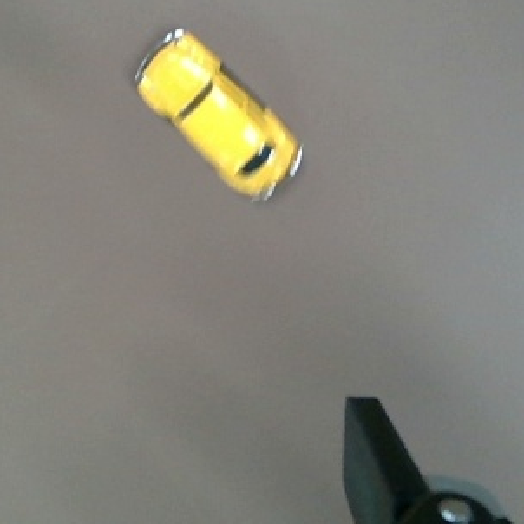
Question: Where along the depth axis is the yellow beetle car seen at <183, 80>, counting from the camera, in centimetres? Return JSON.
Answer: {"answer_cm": 38.9}

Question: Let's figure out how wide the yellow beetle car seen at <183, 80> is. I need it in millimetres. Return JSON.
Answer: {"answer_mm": 45}

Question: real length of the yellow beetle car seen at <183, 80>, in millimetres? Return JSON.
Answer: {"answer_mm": 112}

